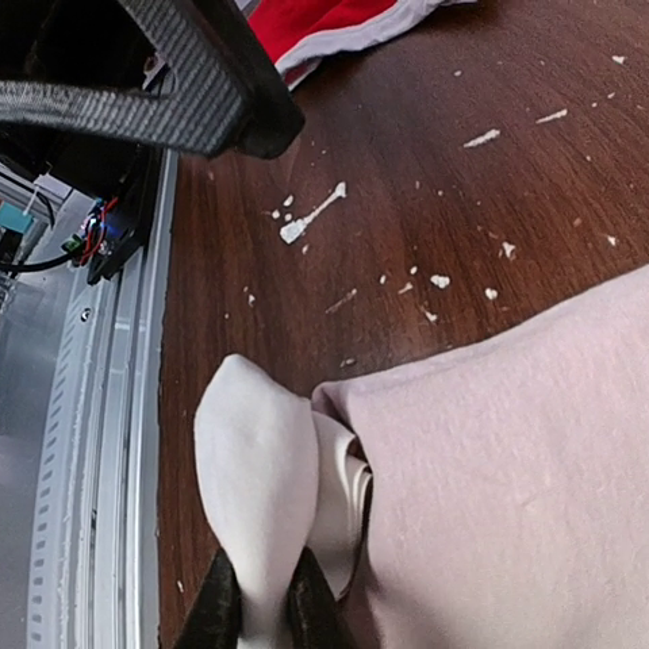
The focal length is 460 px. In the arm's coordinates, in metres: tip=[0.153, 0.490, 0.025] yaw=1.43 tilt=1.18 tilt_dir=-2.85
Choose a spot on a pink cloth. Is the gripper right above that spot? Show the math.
Pink cloth: pixel (525, 449)
Spot straight below the gripper: (319, 569)
Offset right in the picture ≈ 0.056 m
Offset up in the picture ≈ 0.015 m
Picture right, in the arm's axes = (cos(yaw), sin(yaw)) = (cos(1.43), sin(1.43)) = (0.140, 0.990)
Picture up, in the arm's axes = (-sin(yaw), cos(yaw)) = (-0.990, 0.140)
Move = offset right · picture right + offset up · picture up = 0.056 · (0.140, 0.990) + 0.015 · (-0.990, 0.140) = (-0.007, 0.058) m
Target = tip + move = (0.153, 0.490) + (-0.007, 0.058) = (0.146, 0.548) m
Distance to move = √((-0.007)² + 0.058²) = 0.058 m
Lined up (within 0.02 m)? 0.058 ≥ 0.02, so no
